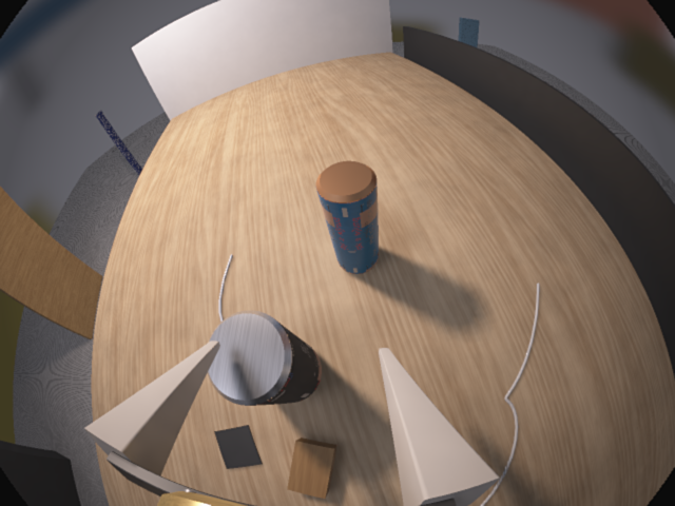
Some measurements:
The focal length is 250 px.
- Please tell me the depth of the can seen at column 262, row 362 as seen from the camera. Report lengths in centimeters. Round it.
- approx. 16 centimeters
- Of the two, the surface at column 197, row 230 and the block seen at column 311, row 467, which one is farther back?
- the surface at column 197, row 230
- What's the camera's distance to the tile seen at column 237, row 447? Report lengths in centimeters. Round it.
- approx. 20 centimeters
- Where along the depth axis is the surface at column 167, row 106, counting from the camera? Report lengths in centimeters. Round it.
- approx. 77 centimeters
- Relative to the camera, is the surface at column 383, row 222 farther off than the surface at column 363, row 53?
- no
